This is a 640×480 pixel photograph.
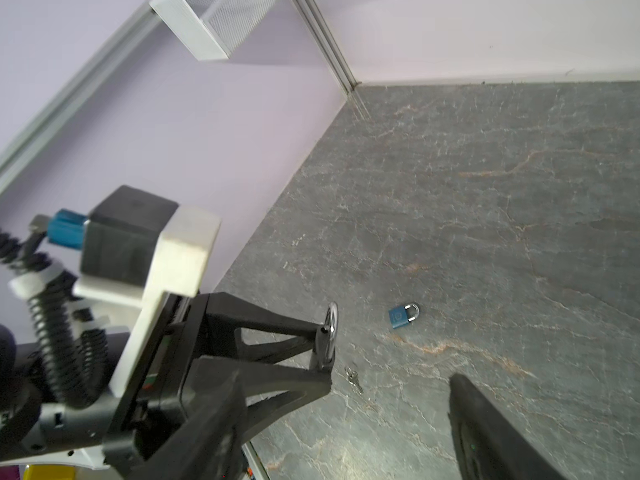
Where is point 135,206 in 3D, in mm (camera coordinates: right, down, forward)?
(-79, -14, 129)

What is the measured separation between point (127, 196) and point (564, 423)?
15.23 inches

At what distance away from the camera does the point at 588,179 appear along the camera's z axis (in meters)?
0.325

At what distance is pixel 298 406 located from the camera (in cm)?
18.2

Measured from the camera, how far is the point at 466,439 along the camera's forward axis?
0.269ft

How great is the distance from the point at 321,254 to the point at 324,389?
370mm

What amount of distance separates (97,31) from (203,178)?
275 mm

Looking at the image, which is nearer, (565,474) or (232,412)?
(232,412)

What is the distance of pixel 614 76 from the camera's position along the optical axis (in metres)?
0.360

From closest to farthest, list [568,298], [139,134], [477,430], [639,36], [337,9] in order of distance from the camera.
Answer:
[477,430] < [568,298] < [639,36] < [139,134] < [337,9]

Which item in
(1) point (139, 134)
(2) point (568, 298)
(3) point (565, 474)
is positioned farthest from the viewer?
(1) point (139, 134)

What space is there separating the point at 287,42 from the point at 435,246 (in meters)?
0.584

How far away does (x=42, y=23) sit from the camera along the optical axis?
0.460m

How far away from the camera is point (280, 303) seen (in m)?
0.545

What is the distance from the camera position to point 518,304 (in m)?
0.315

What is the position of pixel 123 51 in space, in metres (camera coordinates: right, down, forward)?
(-0.330, -0.302, 0.503)

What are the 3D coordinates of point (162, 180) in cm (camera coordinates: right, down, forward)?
(-32.4, -11.7, 61.7)

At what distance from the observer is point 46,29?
46.3cm

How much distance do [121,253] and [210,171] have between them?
1.912 ft

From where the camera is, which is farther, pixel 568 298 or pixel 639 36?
pixel 639 36

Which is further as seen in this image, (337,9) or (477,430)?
(337,9)

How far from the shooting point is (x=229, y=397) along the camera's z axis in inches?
3.48

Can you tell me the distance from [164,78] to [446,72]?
56.6 centimetres
